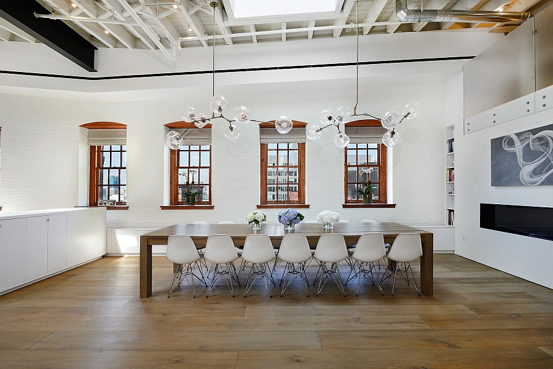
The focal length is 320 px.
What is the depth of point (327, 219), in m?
4.539
